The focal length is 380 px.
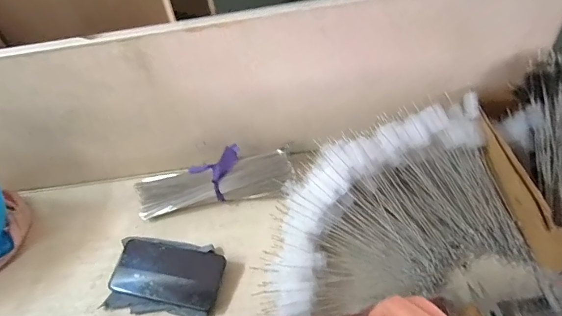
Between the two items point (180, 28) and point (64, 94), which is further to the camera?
point (64, 94)

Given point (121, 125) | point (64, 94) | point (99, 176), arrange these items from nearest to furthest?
1. point (64, 94)
2. point (121, 125)
3. point (99, 176)

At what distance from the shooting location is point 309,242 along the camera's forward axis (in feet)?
1.72

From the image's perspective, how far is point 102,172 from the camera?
2.220ft

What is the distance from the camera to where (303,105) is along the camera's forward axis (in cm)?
59.4

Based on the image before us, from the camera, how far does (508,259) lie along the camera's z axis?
52.1cm

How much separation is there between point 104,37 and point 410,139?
0.46m

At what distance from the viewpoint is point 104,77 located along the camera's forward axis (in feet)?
1.78

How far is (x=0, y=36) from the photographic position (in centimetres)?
143.0

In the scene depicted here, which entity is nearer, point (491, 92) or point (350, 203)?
point (350, 203)

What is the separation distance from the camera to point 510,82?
0.61 meters

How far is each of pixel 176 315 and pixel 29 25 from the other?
4.613 ft

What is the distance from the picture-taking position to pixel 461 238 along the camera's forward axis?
21.30 inches

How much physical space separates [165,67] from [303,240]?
0.32 metres

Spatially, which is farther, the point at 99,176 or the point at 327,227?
the point at 99,176

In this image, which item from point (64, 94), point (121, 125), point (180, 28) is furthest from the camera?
point (121, 125)

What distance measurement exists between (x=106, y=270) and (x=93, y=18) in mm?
1085

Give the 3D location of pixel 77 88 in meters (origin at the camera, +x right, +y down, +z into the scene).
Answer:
(-0.299, -0.103, 0.554)

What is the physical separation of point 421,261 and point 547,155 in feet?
0.80

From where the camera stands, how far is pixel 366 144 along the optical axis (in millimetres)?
574

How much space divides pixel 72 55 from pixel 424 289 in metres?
0.57

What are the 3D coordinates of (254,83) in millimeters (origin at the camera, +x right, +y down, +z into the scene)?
(-39, -111, 563)

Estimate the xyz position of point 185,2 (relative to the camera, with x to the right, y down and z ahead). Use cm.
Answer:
(-61.7, -100.7, 244.0)
